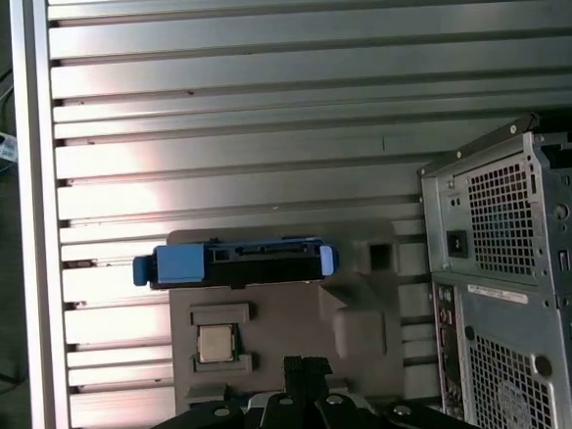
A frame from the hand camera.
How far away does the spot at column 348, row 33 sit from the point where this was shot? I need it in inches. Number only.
15.6
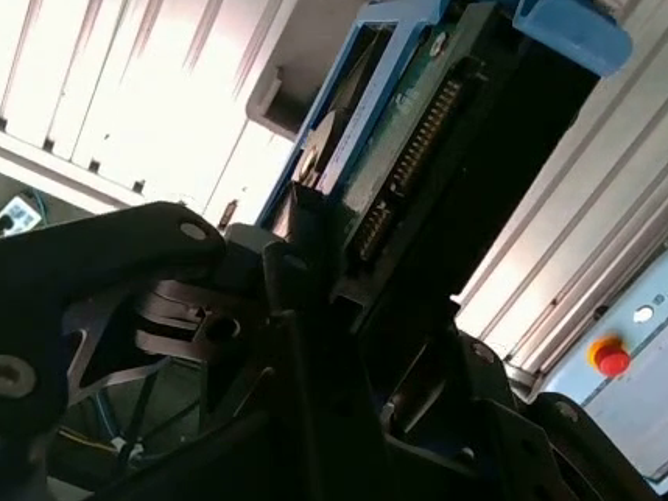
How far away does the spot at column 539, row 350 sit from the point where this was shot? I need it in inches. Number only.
25.0
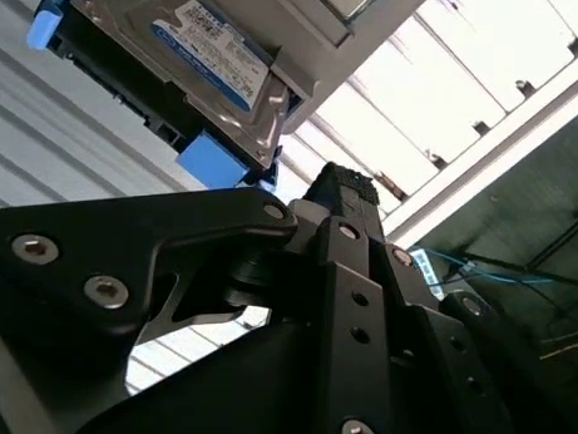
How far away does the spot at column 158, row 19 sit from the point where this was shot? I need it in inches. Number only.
9.4
